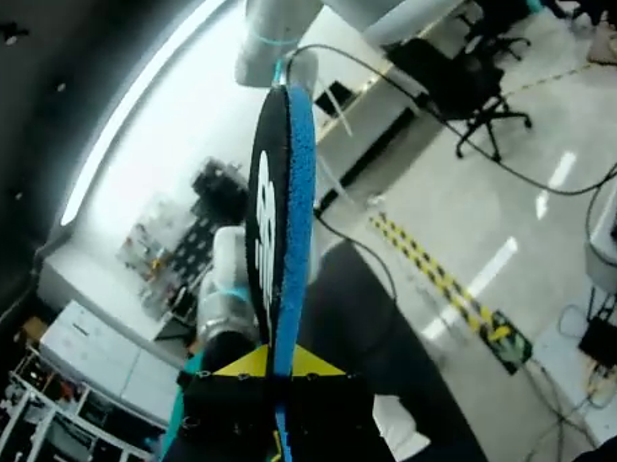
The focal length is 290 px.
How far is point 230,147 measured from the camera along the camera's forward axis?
9.476 ft

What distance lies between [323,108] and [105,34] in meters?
2.480

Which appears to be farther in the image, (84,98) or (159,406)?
(159,406)

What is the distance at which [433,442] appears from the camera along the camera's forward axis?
291 millimetres

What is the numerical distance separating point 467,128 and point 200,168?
8.834 ft

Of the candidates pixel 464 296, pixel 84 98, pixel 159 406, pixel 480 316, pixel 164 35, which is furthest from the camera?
pixel 159 406

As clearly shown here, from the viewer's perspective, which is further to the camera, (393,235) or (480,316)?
(393,235)

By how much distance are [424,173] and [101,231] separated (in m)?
3.821

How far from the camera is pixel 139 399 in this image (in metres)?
2.296

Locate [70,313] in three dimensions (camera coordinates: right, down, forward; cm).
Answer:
(-277.4, 97.0, 236.5)

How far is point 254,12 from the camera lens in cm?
27.9

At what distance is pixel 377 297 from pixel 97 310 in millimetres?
3562

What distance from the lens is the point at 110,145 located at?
271.3cm

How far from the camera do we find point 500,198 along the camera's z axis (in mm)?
1388

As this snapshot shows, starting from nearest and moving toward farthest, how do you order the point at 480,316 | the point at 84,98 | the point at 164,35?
the point at 480,316, the point at 164,35, the point at 84,98

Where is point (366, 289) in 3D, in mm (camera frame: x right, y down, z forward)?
(141, 140, 666)

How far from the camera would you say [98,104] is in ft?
7.365

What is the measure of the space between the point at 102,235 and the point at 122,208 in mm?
559

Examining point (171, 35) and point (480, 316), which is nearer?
point (480, 316)

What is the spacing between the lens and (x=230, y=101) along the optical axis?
2.731 metres

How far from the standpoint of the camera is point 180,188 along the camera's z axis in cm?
297.1

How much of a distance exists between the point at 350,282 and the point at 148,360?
10.766 feet

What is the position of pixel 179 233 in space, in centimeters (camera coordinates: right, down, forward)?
(-135.3, 1.7, 277.4)
